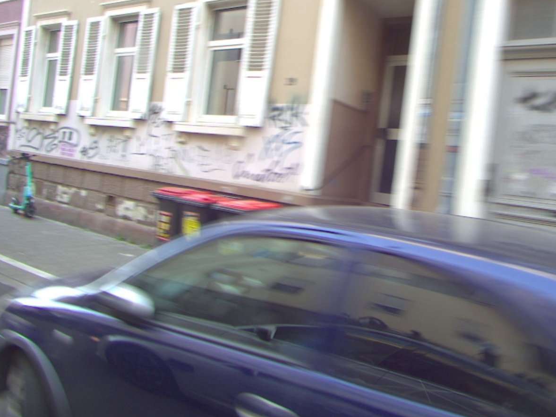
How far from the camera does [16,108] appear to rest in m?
11.3

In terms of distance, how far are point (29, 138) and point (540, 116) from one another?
34.1 ft

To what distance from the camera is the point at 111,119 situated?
8.84m

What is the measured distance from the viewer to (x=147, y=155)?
27.2ft

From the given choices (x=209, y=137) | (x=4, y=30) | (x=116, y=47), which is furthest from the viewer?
(x=4, y=30)

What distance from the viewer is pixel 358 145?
668cm

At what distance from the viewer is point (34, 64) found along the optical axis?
11.0m

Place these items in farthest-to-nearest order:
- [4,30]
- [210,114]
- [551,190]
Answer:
[4,30] → [210,114] → [551,190]

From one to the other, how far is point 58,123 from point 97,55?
5.87ft

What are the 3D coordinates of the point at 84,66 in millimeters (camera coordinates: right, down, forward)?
(-3643, -2633, 9509)

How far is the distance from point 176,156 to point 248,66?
76.9 inches

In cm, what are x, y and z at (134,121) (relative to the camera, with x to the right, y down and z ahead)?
(-243, -146, 849)

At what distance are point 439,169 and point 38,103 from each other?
9.55 metres

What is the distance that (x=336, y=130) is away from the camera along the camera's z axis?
622 centimetres

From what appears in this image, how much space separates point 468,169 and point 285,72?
2900mm

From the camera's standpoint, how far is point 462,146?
4676 mm

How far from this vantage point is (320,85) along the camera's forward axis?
596cm

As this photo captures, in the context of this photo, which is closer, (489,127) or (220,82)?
(489,127)

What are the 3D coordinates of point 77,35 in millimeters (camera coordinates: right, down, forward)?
(-3943, -3334, 9916)

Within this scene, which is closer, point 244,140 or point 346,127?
point 346,127

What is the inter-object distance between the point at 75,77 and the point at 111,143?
1.92 metres

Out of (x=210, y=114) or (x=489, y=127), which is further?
(x=210, y=114)

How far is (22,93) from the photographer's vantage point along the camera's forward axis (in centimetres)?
1118
